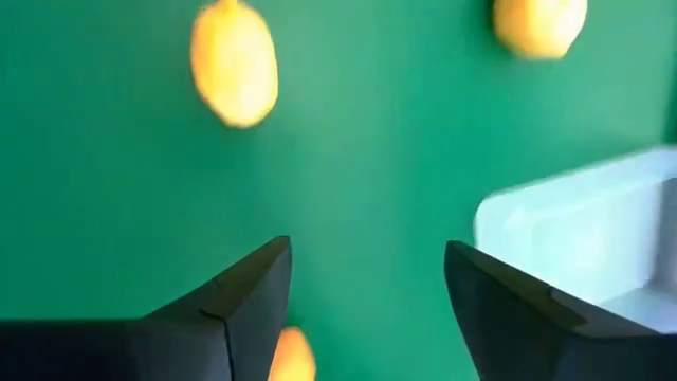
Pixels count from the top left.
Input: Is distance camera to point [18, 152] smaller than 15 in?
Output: yes
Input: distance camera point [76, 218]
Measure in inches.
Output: I'd estimate 8.6 in.
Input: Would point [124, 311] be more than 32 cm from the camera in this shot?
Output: no
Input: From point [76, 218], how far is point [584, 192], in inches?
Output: Approximately 17.2 in.
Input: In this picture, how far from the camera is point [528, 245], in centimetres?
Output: Its depth is about 34.1 cm.
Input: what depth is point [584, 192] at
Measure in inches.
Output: It's 13.6 in away.
